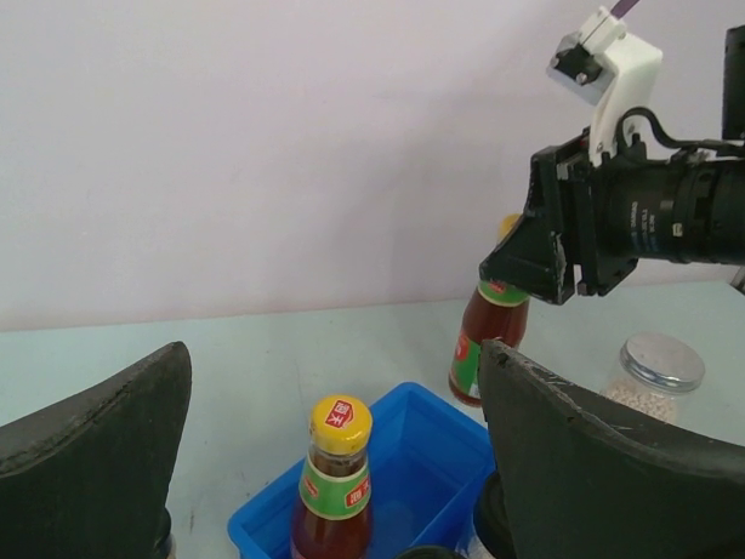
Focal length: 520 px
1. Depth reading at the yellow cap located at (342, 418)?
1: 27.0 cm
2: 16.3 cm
1: 27.0 cm
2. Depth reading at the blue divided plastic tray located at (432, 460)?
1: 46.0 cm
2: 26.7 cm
1: 46.0 cm
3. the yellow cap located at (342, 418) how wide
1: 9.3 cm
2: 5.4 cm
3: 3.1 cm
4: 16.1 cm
3: 3.1 cm
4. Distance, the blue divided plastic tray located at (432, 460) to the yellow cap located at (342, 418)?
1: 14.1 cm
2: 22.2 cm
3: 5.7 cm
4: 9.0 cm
2: 22.2 cm
